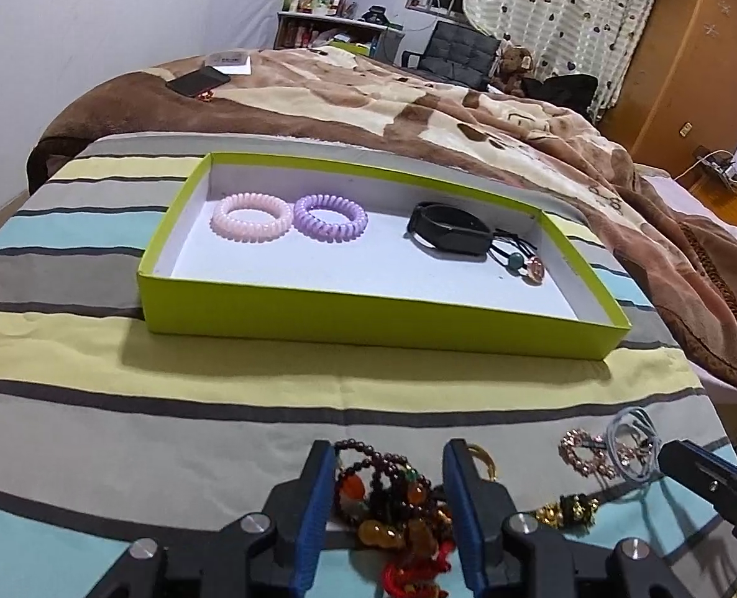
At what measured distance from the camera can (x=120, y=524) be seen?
0.094 m

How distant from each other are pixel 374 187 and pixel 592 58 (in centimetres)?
263.6

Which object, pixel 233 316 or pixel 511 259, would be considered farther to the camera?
pixel 511 259

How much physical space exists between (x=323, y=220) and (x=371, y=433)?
0.161 meters

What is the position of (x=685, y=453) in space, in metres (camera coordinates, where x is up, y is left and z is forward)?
(-0.076, -0.170, 0.139)

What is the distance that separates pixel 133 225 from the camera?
0.216m

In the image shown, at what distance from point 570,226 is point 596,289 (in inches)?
7.35

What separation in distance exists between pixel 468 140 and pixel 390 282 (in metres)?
0.685

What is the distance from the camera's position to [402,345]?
0.605 feet

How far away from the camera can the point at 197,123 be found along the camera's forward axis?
0.541m

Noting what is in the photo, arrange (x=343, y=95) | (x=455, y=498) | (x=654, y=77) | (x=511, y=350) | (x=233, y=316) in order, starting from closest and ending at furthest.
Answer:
1. (x=455, y=498)
2. (x=233, y=316)
3. (x=511, y=350)
4. (x=343, y=95)
5. (x=654, y=77)

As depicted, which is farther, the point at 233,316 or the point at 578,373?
the point at 578,373

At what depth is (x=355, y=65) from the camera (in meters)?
1.309

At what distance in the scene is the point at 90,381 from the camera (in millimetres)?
131

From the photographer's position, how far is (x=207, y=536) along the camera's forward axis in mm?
101

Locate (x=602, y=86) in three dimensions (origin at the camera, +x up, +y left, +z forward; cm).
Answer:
(147.5, -148.4, 188.3)

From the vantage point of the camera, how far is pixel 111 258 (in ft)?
0.618

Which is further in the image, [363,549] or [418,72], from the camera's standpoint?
[418,72]

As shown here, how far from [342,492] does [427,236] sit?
0.185 metres

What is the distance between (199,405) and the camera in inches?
5.44

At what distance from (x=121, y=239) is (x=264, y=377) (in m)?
0.142

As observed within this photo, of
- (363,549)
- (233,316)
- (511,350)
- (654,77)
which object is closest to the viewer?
(363,549)

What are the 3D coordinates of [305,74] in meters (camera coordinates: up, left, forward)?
(0.625, 0.177, 0.916)
